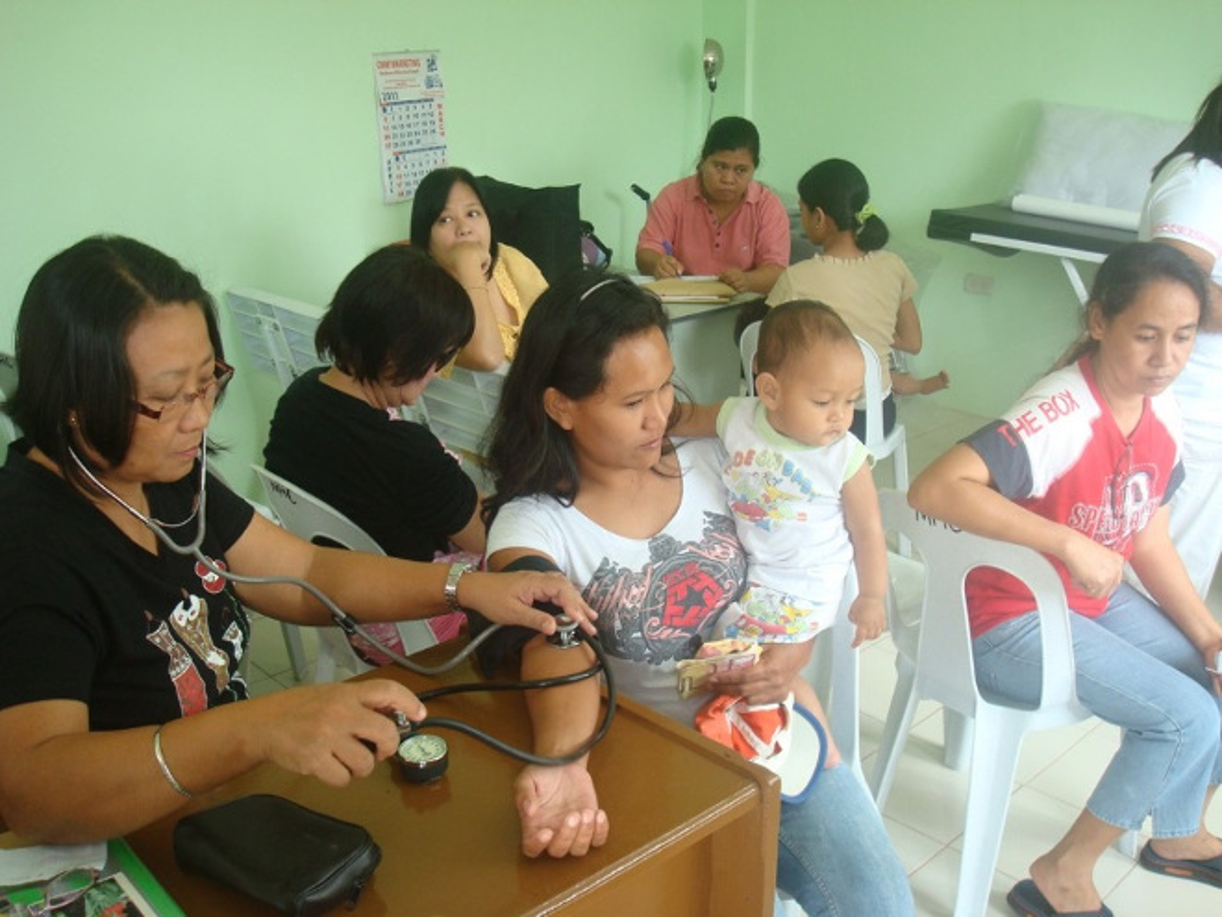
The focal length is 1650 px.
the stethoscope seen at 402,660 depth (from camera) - 1.70 m.
